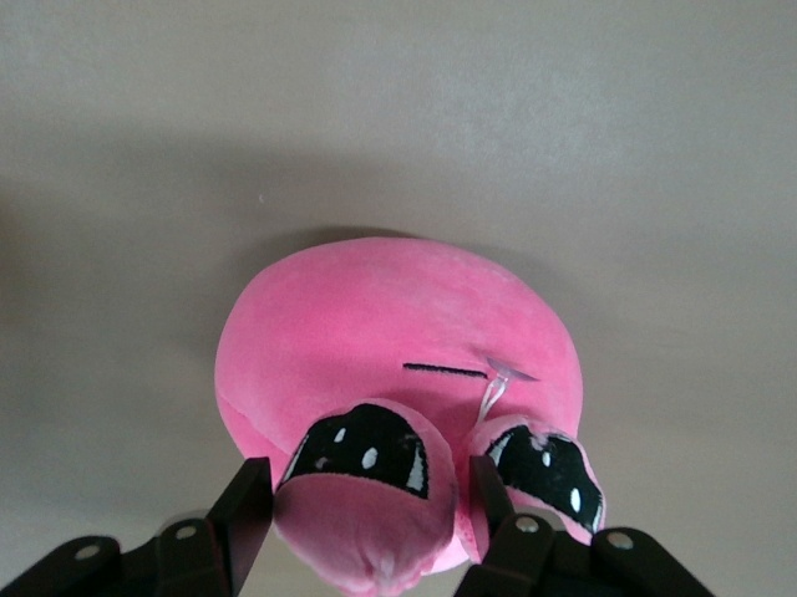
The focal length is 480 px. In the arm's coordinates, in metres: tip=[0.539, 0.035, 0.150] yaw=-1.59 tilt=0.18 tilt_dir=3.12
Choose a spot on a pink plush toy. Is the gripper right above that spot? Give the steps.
Pink plush toy: at (380, 361)
Where the gripper would land: (369, 475)
Error right in the image ~ 0.003 m
Error up in the image ~ 0.019 m
Image right, in the arm's axes = (cos(yaw), sin(yaw)) = (cos(-1.59), sin(-1.59)) = (-0.019, -1.000)
Image up, in the arm's axes = (-sin(yaw), cos(yaw)) = (1.000, -0.019)
Move = error right * image right + error up * image up = 0.003 * (-0.019, -1.000) + 0.019 * (1.000, -0.019) = (0.019, -0.003) m
Target = tip + move = (0.539, 0.035) + (0.019, -0.003) = (0.558, 0.032) m
Distance to move = sqrt(0.019**2 + (-0.003)**2) = 0.019 m
Lined up (within 0.02 m)? 0.019 < 0.02, so yes
